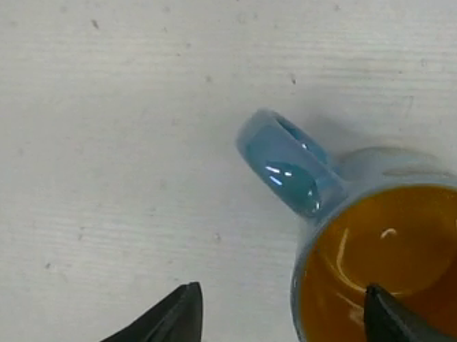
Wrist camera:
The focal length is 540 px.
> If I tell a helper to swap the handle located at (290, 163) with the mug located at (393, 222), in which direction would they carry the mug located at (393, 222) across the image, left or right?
Left.
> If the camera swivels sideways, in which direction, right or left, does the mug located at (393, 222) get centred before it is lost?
Right.
